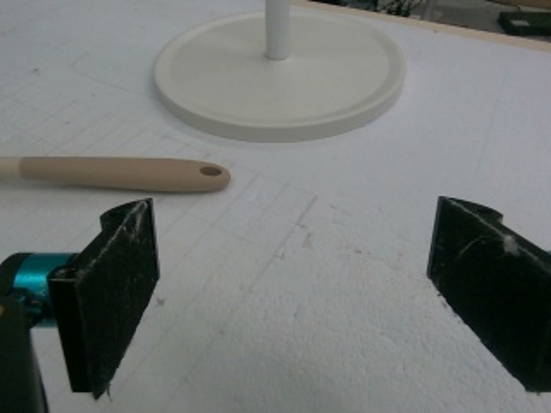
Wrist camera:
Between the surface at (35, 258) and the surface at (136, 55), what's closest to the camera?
surface at (35, 258)
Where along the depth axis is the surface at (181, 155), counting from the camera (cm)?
24.4
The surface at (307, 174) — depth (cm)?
23.0
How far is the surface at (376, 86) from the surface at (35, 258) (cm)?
25.8
